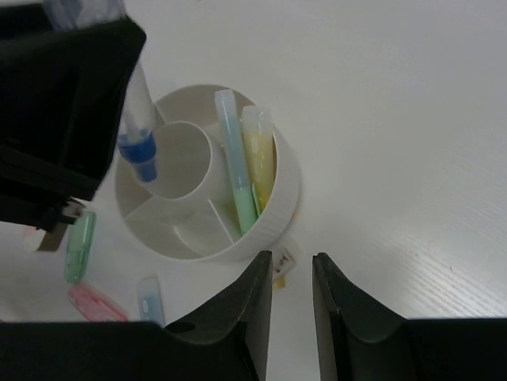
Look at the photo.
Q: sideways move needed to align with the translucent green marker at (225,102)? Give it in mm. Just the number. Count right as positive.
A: -48
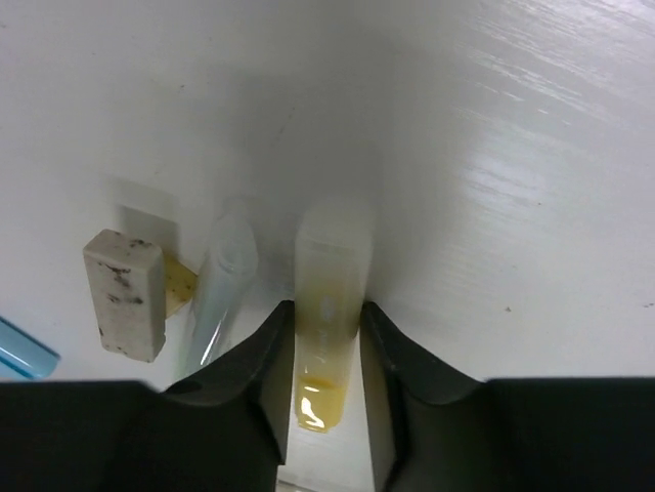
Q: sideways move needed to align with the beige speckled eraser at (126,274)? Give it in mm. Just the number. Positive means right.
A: -60
